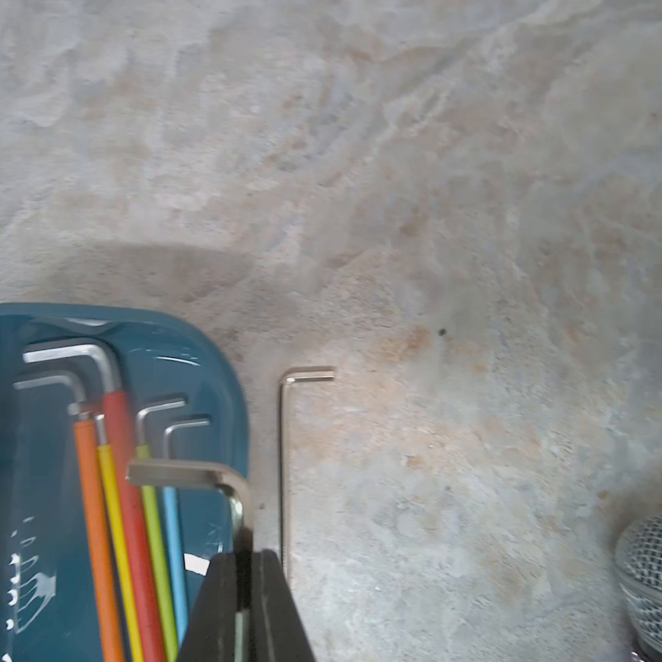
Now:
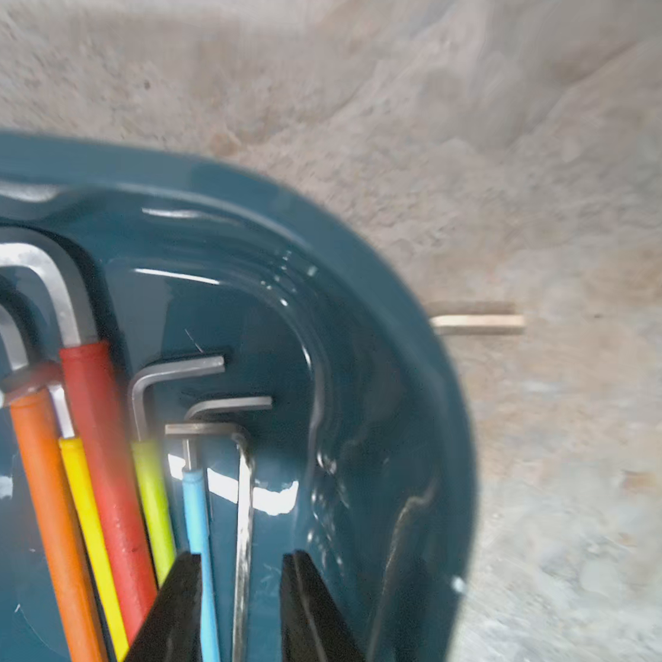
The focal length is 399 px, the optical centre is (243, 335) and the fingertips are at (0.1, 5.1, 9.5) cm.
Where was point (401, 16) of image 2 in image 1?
[263, 243]
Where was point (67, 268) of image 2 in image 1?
[110, 355]
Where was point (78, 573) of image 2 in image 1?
[102, 526]
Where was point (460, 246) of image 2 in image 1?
[301, 339]
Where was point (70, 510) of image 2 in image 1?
[100, 486]
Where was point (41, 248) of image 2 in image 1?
[98, 346]
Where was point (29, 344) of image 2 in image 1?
[86, 394]
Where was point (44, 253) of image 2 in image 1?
[99, 348]
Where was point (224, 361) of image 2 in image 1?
[183, 400]
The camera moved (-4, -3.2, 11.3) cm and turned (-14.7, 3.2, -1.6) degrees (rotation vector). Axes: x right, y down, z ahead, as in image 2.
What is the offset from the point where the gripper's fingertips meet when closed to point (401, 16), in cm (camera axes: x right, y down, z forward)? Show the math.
Match in image 1: (263, 243)
Lens distortion: small
With the camera's turn undone = (263, 243) rotated by (14.7, -3.2, 1.6) degrees = (246, 126)
Shift in x = 246 - 401 = -155 px
Pixels from centre = 246 - 243 = 3 px
Depth = (focal length * move right - pixels from centre * move ahead) / shift = (399 * (-4) - 3 * 11.3) / (-155) = (-1596 - 33.9) / (-155) = -1629.9 / (-155) = 10.5 cm
Right of the camera ~ 4.2 cm
Down from the camera ~ -7.9 cm
From the fingertips = (right, down, depth) - fingertips = (4.2, -7.9, 10.5) - (0.1, 5.1, 9.5) = (4.1, -13.0, 1.0) cm
Between the fingers? no
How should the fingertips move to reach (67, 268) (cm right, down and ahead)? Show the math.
Match in image 1: (110, 355)
Lens distortion: small, but non-square pixels can throw off triangulation
Depth ~ 11.2 cm
Right of the camera = (x - centre x) * depth / focal length = (67 - 243) * 11.2 / 399 = -4.9 cm
Down from the camera = (y - centre y) * depth / focal length = (268 - 335) * 11.2 / 399 = -1.9 cm
From the fingertips = (right, down, depth) - fingertips = (-4.9, -1.9, 11.2) - (0.1, 5.1, 9.5) = (-5.0, -7.0, 1.7) cm
Between the fingers? no
